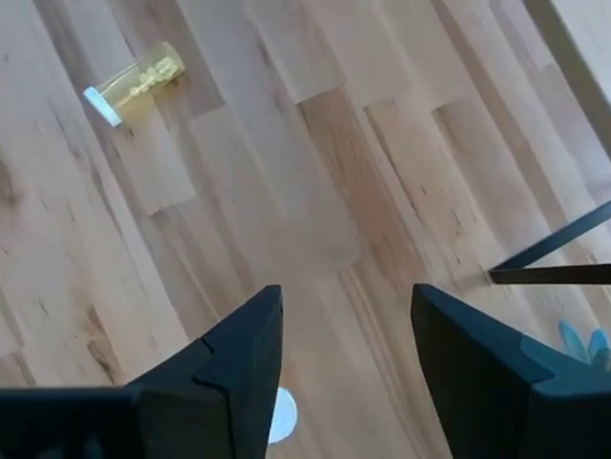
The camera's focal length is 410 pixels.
Q: what correction lines the end effector up with the white cap located at <93, 96>? horizontal and vertical
(in inches)
A: Left by 5.8 in, up by 1.8 in
Q: how much left or right till im lined up with the yellowish bottle
(in inches)
A: Left by 4.5 in
Q: Do the fingers need to come up or go down in the wrist cam's view to aim at the yellowish bottle?
A: Up
Q: how far till the fingertips are even with the white cap located at <93, 96>
(in inches)
A: 6.6 in
Q: Would the hand remain short of the yellowish bottle following a 10 in forward move along its axis? True or false?
A: False
